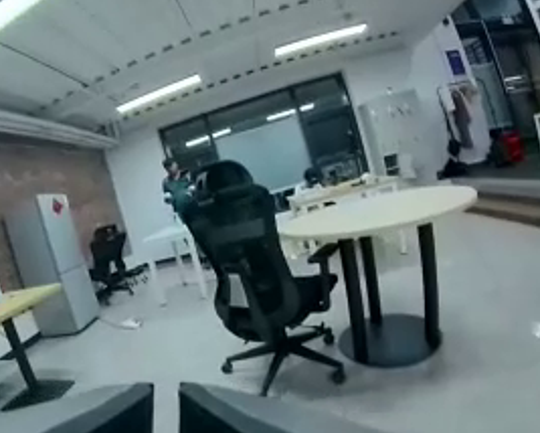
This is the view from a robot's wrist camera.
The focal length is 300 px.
Of the spot at pixel <253, 276> and the spot at pixel <411, 124>, which sits deeper in the scene?
The spot at pixel <411, 124>.
Of the spot at pixel <213, 35> and the spot at pixel <87, 11>, which sits deeper in the scene?
The spot at pixel <213, 35>.
Of the spot at pixel <397, 57> and the spot at pixel <11, 314>, which sits deeper in the scene?
The spot at pixel <397, 57>.
What depth would a depth sensor at the camera report for the spot at pixel <9, 270>?
~7.6 feet.
